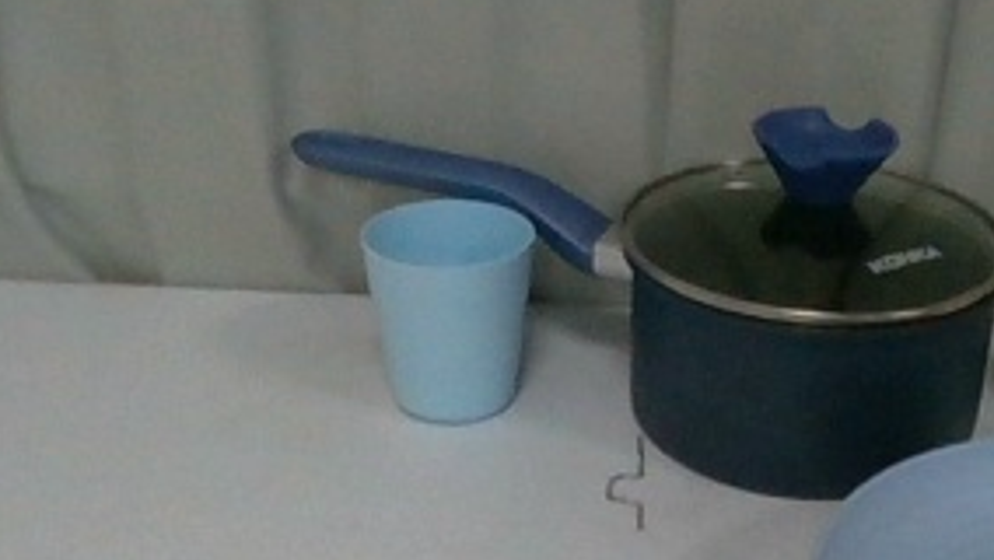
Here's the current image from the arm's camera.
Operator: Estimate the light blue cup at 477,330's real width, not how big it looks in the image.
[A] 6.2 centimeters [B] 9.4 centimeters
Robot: A
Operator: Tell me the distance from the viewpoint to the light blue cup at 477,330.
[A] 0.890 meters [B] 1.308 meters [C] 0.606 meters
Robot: C
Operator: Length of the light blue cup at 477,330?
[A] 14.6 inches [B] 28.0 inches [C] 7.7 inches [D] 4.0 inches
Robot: D
